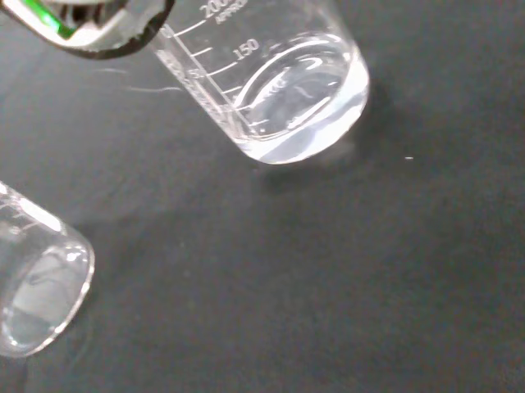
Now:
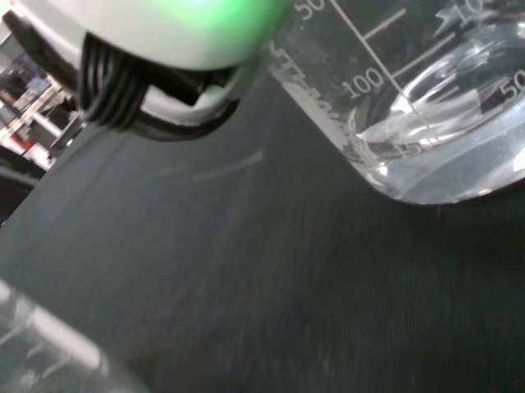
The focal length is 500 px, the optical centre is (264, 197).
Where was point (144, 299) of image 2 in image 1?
[88, 181]
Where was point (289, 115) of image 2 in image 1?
hidden
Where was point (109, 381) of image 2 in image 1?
[64, 236]
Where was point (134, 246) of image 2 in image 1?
[83, 135]
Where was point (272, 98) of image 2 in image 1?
hidden
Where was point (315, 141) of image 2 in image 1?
hidden
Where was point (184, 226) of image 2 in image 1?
[119, 130]
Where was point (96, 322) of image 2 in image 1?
[53, 191]
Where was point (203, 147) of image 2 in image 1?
[142, 58]
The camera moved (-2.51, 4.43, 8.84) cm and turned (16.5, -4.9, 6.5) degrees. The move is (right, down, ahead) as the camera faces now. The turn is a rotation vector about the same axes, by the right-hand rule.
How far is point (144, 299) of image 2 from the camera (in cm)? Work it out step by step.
In image 1: (88, 181)
Lens distortion: small
Corrected for the turn = (88, 181) rotated by (-16.5, 4.9, -6.5) degrees = (137, 344)
Parallax in y = 344 - 299 = 45 px
Pixels from centre = 344 - 197 = 147 px
Depth = (focal length × move down - pixels from centre × move ahead) / parallax = (500 × 4.43 - 147 × 8.84) / 45 = (2215 - 1299.48) / 45 = 915.52 / 45 = 20.3 cm
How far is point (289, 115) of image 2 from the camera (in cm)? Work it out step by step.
In image 1: hidden, so can't triangulate
Depth by eye ≈ 23.0 cm
